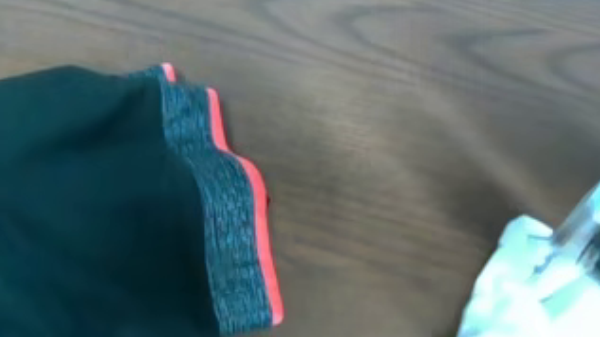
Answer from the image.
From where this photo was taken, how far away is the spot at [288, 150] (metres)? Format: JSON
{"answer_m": 0.510}
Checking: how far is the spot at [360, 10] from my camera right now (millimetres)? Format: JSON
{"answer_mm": 597}
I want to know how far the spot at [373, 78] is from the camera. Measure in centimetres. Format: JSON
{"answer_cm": 56.0}
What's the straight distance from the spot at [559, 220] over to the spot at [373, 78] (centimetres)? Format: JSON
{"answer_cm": 19.6}
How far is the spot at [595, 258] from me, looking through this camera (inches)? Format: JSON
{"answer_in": 8.8}
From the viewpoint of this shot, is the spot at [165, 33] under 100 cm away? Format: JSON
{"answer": true}
